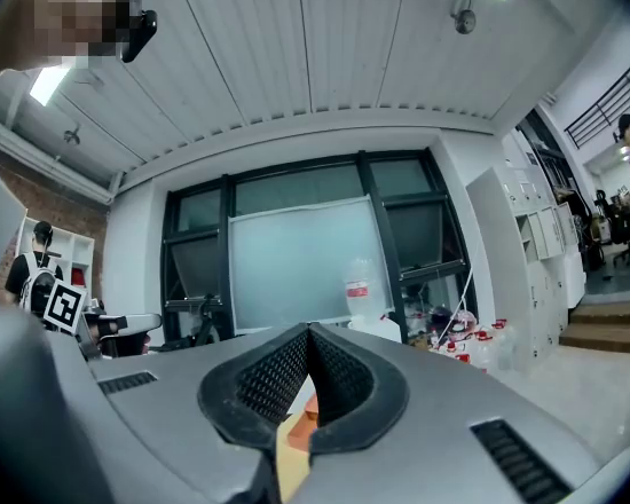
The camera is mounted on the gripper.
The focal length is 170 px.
In this picture, how far from the camera is the point at x=412, y=115? [metres] A rough figure will do. -> 1.5m
What's the depth to the point at x=247, y=256? [metres] A rough figure will do. -> 1.8m
Checking: how far is the point at x=321, y=159 from the point at x=412, y=115? [metres] A rough figure will do. -> 1.2m
If I'm looking through this camera, how far away is the point at x=266, y=323? [metres] A rough figure will do. -> 1.7m
For this image, determine the depth of the point at x=227, y=132. [metres] A rough figure will do. -> 1.5m
How far is the point at x=247, y=256 located from the point at x=409, y=109? [metres] A rough figure will do. -> 2.5m
From the camera, how far is the point at x=158, y=206? [metres] A rough figure will do. -> 1.7m
Estimate, in the real 3D scene, the distance from the point at x=227, y=132 to the point at x=266, y=323. [metres] A rough figure will do. -> 2.1m
